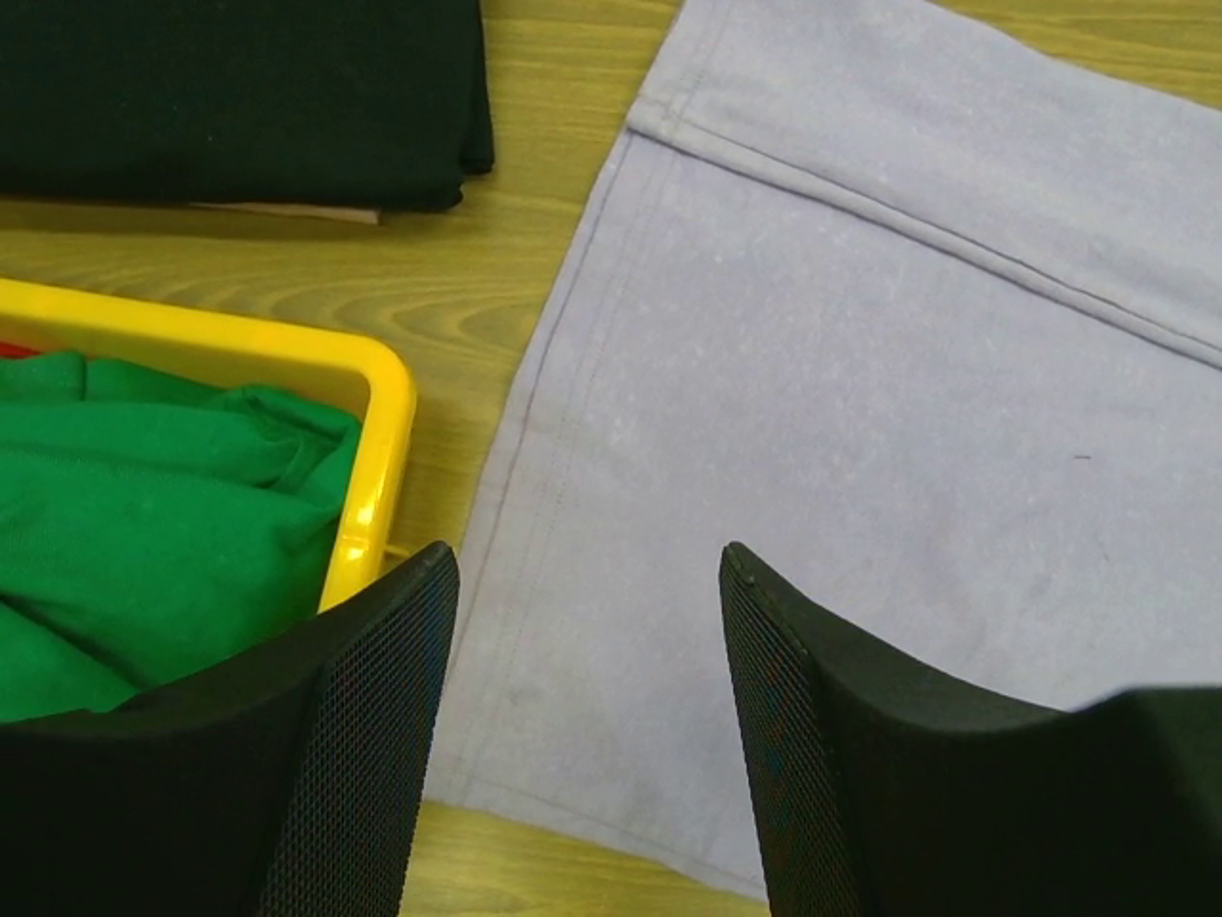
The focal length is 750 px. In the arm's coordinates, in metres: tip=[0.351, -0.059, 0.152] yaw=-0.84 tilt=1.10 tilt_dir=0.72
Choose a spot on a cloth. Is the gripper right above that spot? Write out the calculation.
Cloth: at (881, 325)
Going straight down, the gripper lands at: (593, 598)
Gap right in the picture ≈ 0.115 m
Gap up in the picture ≈ 0.107 m
Picture right, in the arm's axes = (cos(yaw), sin(yaw)) = (cos(-0.84), sin(-0.84)) = (0.667, -0.745)
Picture up, in the arm's axes = (-sin(yaw), cos(yaw)) = (0.745, 0.667)
Move = gap right * picture right + gap up * picture up = 0.115 * (0.667, -0.745) + 0.107 * (0.745, 0.667) = (0.156, -0.014) m
New position = tip + move = (0.351, -0.059) + (0.156, -0.014) = (0.507, -0.073) m
Length of the move = sqrt(0.156^2 + (-0.014)^2) = 0.157 m
Lined up (within 0.02 m)? 0.157 >= 0.02, so no
